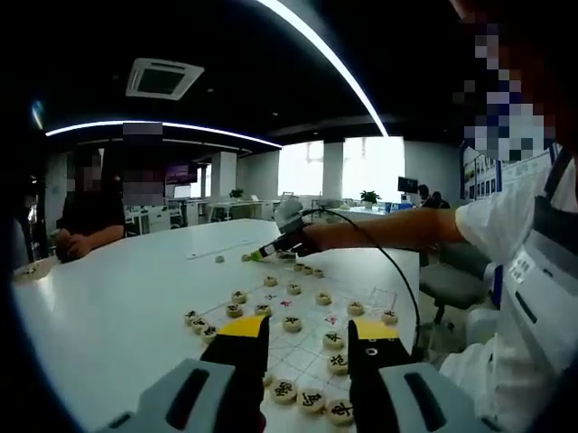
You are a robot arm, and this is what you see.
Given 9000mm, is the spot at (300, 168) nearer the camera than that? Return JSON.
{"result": true}
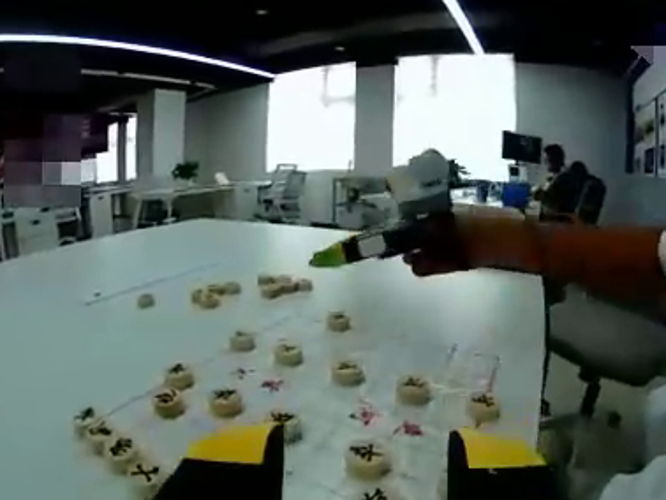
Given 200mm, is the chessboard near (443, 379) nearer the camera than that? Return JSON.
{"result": false}
